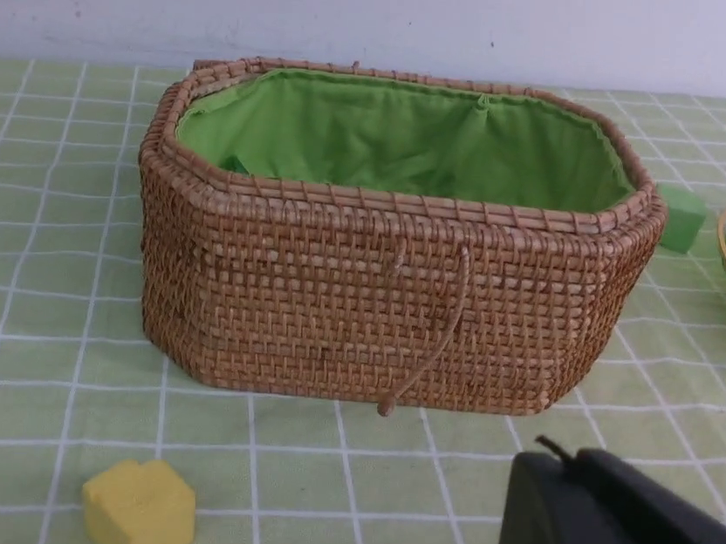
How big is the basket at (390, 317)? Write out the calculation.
Physical span ~ 25.7 cm
Opposite edges: (142, 211), (640, 274)
Apparent span = sqrt((640 - 142)**2 + (274 - 211)**2) = 502 px
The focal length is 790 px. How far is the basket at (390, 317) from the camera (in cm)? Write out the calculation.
Distance from the camera = focal length * physical span / apparent span = 790 * 25.7 / 502 = 40.4 cm
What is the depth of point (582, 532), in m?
0.09
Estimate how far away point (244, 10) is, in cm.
77.9
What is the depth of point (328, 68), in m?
0.48
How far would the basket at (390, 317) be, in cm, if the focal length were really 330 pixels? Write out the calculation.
Distance from the camera = focal length * physical span / apparent span = 330 * 25.7 / 502 = 16.9 cm
